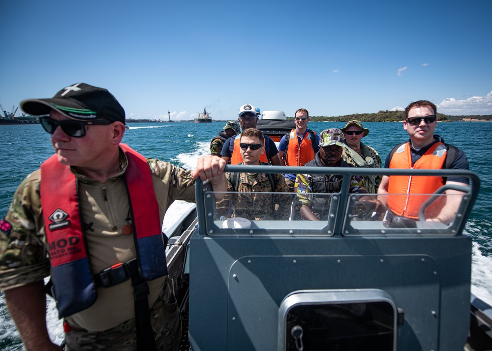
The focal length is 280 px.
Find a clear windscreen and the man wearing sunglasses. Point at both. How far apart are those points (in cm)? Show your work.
Clear windscreen: pixel (333, 213), depth ≈ 85.8 cm
Man wearing sunglasses: pixel (421, 158), depth ≈ 147.7 cm
Difference in the image plane ≈ 69.0 cm
Depth difference = 147.7 − 85.8 = 61.9 cm
Distance = √(difference in the image plane² + depth difference²) = √(69.0² + 61.9²) = 92.7 cm
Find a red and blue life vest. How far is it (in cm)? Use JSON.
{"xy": [75, 238], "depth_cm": 77.5}
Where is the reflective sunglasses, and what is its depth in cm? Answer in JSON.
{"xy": [69, 126], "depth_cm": 74.7}
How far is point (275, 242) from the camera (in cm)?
85.7
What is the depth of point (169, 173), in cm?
94.7
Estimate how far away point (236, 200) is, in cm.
86.4
